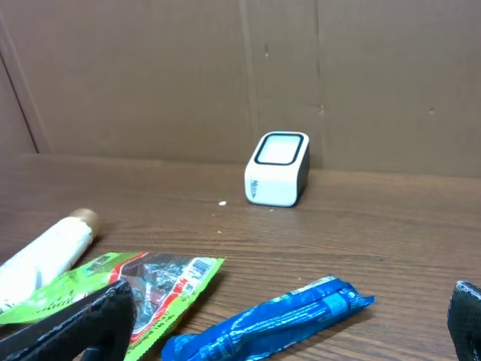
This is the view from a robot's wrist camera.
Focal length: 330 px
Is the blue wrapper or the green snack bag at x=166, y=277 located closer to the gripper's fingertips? the blue wrapper
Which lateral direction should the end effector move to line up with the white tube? left
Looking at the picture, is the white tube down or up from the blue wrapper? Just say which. up
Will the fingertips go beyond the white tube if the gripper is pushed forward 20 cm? no
